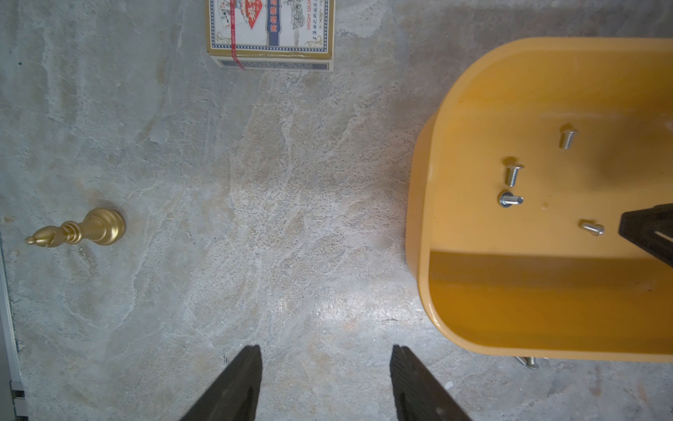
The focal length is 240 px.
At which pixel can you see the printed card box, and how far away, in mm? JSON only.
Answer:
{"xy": [271, 32], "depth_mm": 159}

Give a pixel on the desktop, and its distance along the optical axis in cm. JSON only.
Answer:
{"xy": [291, 218], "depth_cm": 19.6}

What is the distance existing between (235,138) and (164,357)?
0.197 metres

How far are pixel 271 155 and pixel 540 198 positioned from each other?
21.6cm

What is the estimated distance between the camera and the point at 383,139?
0.185m

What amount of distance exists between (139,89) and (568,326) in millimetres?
352

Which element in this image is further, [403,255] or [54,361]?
[54,361]

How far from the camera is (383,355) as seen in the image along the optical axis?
0.213 meters

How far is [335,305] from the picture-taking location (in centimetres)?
20.7

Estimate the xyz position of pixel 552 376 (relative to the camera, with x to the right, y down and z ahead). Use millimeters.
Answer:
(206, 132, 214)

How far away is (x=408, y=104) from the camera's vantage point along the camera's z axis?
18.1 cm

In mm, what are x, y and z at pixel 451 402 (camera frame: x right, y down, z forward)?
(34, 46, 64)

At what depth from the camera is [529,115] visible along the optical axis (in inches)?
6.92

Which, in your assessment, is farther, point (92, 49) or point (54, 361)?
point (54, 361)

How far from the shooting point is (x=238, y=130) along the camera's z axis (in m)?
0.186

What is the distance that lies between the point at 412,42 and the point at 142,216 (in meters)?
0.250

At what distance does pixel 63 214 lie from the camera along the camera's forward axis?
0.651ft

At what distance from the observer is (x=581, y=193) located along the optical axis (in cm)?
18.5
